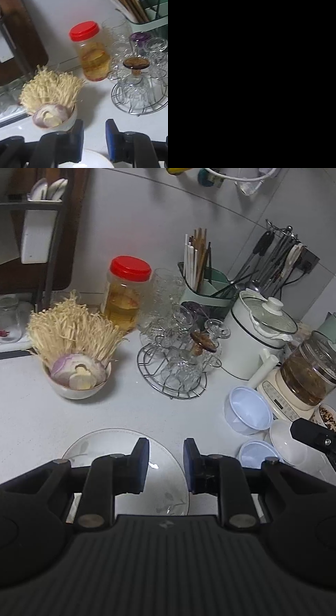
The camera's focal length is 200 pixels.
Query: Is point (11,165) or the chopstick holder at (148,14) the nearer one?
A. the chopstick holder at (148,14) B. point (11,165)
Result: B
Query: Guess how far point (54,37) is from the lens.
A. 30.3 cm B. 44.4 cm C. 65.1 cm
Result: C
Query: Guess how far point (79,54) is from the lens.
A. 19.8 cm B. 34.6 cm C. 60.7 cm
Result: C
